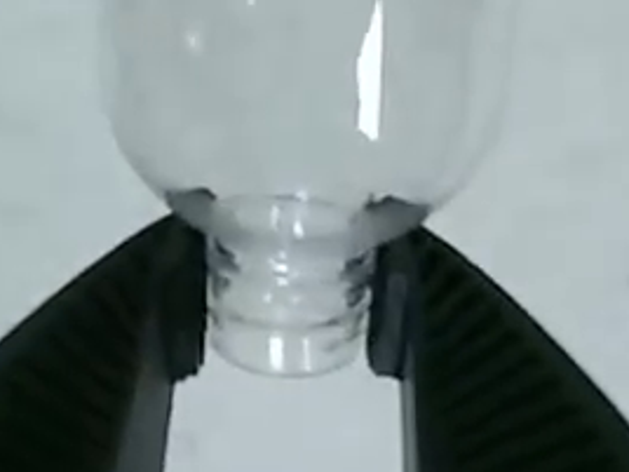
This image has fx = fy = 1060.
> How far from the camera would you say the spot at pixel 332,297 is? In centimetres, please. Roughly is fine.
about 13 centimetres
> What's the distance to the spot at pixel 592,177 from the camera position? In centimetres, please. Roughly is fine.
about 21 centimetres
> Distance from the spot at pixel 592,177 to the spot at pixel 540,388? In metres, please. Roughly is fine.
about 0.11 metres
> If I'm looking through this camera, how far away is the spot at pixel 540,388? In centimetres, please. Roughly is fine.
about 11 centimetres
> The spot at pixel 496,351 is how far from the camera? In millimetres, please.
about 112 millimetres
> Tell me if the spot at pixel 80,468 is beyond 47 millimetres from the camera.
yep
